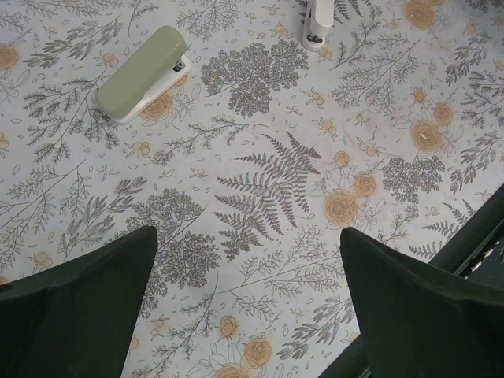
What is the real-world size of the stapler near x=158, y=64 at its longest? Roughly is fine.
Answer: 10cm
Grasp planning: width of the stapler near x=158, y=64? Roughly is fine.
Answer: 5cm
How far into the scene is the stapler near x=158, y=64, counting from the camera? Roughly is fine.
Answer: 29cm
